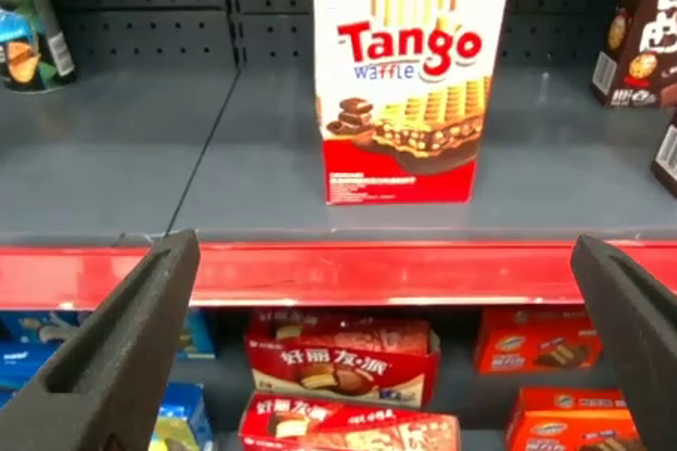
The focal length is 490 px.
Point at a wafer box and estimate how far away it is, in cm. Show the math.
Location: (406, 91)
Opposite edges: (316, 99), (488, 99)
Size in the image = 488 - 316 = 172 px
True size: about 10.2 cm
Distance from the camera = focal length * true size / size in the image = 490 * 10.2 / 172 = 29.1 cm
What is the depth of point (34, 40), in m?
0.45
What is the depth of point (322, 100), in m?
0.28
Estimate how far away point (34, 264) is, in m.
0.30
